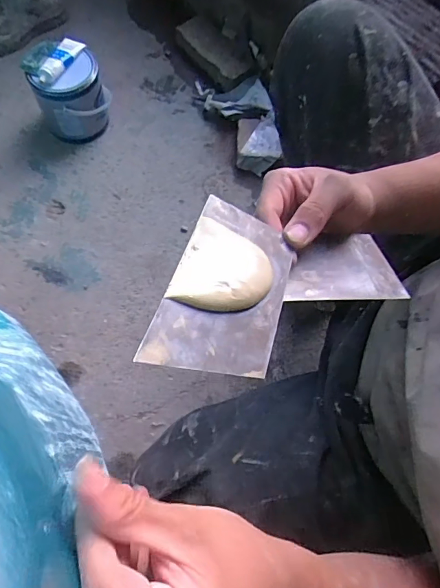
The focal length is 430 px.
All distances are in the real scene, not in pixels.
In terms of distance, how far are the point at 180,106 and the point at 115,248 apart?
0.454m

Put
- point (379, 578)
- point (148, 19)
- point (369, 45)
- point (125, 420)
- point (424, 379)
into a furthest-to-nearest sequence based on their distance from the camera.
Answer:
point (148, 19) → point (125, 420) → point (369, 45) → point (424, 379) → point (379, 578)

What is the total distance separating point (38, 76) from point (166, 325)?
36.25 inches

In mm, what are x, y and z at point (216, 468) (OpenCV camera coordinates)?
(-5, 247, 607)

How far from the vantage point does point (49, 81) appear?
0.932 meters

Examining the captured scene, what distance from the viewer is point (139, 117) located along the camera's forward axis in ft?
3.763

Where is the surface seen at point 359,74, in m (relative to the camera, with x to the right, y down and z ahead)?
(0.163, -0.257, 0.502)

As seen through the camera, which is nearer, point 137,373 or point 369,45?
point 369,45

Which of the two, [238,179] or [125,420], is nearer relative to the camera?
[125,420]

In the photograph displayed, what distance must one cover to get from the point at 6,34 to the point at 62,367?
3.049 ft

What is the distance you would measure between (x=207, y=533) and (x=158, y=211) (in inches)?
35.71

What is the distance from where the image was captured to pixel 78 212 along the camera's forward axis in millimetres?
1035

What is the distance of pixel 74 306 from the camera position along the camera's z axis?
94.5cm

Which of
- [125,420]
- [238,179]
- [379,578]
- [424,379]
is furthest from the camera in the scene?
[238,179]

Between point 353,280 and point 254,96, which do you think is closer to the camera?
point 353,280

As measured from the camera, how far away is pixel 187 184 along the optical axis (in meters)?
1.085

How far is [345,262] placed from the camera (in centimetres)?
35.5

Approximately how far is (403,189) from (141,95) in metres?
0.975

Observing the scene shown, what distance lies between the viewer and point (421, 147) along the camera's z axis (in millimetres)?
516

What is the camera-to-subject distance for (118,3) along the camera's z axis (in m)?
1.267

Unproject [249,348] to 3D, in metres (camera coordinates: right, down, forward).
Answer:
(0.018, 0.033, 0.260)

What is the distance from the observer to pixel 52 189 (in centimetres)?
104.3

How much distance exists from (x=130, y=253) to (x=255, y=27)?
67.0 cm
